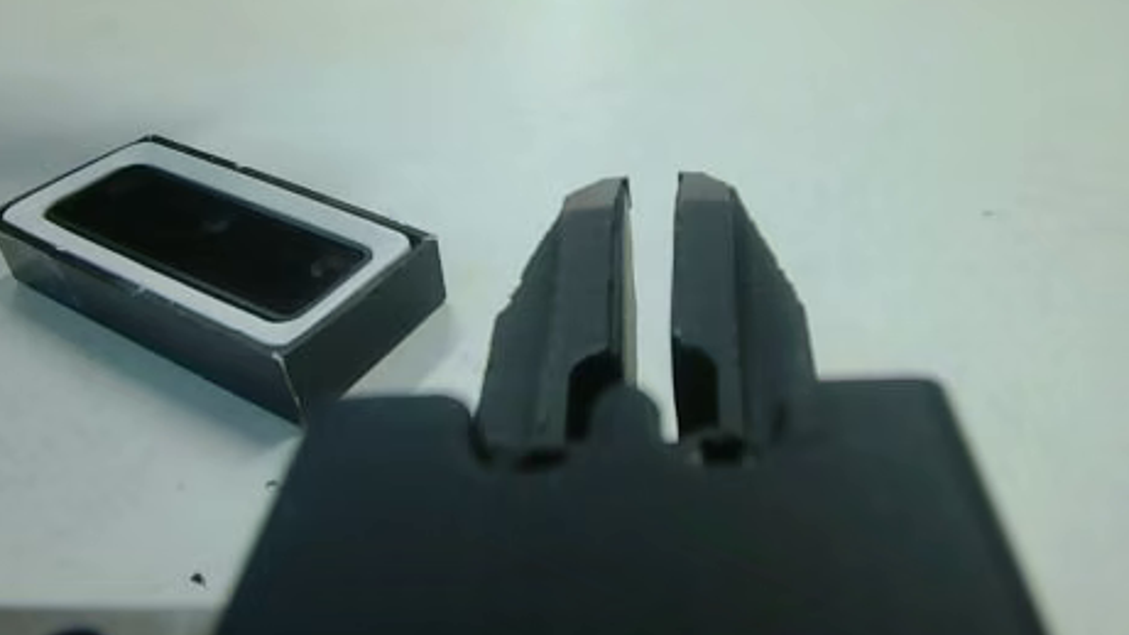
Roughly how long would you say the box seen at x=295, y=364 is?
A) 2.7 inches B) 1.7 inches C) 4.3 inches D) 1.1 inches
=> C) 4.3 inches
